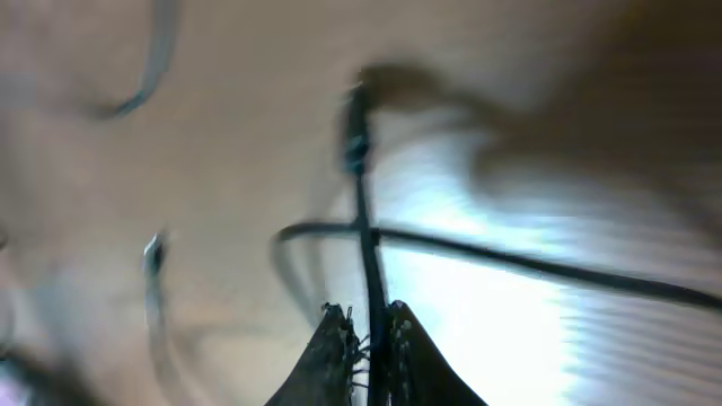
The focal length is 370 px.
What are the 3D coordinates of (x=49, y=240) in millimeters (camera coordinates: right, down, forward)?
(-292, 37, 342)

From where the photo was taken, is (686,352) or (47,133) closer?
(686,352)

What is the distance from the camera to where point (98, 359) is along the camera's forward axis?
1.206 ft

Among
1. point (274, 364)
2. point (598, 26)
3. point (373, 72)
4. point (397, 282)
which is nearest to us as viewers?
point (598, 26)

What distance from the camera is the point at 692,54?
8.8 centimetres

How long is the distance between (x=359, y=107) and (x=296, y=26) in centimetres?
4.0

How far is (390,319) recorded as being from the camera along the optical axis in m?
0.079

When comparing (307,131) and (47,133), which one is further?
(47,133)

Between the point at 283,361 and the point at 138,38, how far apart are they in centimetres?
19.1

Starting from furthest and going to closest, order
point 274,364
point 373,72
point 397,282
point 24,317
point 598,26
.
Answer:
point 24,317 > point 274,364 > point 397,282 > point 373,72 > point 598,26

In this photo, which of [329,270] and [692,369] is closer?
[692,369]

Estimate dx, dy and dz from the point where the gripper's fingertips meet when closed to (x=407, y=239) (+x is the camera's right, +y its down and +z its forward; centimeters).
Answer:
(2.0, -2.0, 4.8)

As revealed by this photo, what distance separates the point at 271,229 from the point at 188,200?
0.205ft

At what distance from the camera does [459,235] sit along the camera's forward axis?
5.20 inches

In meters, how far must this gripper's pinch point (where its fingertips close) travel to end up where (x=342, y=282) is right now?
0.073

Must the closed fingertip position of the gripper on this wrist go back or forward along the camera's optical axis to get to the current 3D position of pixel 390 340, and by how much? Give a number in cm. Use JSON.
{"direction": "back", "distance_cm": 2.2}

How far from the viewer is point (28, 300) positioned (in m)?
0.430

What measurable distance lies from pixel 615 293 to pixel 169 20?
0.697 ft

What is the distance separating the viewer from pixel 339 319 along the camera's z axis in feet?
0.286

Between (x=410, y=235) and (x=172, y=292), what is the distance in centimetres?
19.0

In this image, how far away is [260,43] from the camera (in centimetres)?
15.0

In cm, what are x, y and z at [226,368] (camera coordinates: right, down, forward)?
(-8.8, 11.2, 24.4)

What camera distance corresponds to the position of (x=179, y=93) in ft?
0.606

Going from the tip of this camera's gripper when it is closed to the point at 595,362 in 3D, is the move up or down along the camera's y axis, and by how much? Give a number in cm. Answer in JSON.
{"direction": "down", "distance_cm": 1.9}

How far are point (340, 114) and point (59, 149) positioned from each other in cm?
25.4

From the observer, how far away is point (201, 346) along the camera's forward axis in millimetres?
252

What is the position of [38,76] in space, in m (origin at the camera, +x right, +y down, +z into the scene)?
(-0.222, -0.087, 0.253)
